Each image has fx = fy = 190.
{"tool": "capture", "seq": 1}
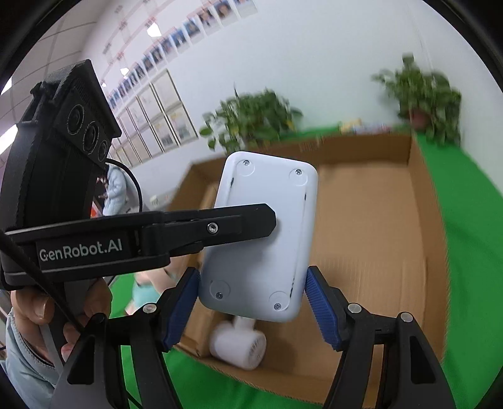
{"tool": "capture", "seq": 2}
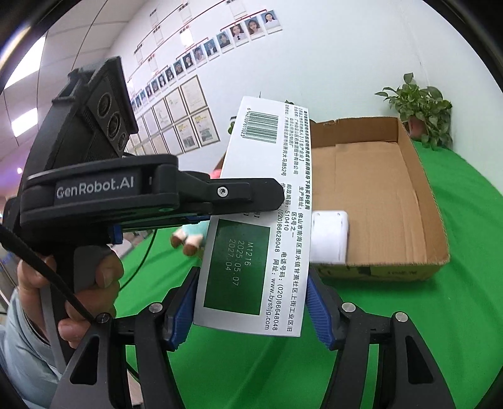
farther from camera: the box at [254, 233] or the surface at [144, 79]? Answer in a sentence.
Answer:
The surface at [144, 79] is the farther one.
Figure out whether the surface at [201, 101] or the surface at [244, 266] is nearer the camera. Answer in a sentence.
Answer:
The surface at [244, 266] is closer to the camera.
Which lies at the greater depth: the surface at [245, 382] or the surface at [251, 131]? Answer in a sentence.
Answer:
The surface at [245, 382] is further away.
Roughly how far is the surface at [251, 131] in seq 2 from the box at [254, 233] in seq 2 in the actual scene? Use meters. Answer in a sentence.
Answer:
It's about 0.077 m.
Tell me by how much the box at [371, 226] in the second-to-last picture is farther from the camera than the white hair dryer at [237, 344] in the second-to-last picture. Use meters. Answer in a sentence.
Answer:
Depth difference is 0.040 m.
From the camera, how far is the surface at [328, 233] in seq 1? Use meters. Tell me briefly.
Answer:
Estimated at 0.266 m.
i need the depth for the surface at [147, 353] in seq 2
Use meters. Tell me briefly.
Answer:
Depth: 0.049 m.
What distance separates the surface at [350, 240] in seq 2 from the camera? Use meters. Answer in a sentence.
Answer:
It's 0.277 m away.
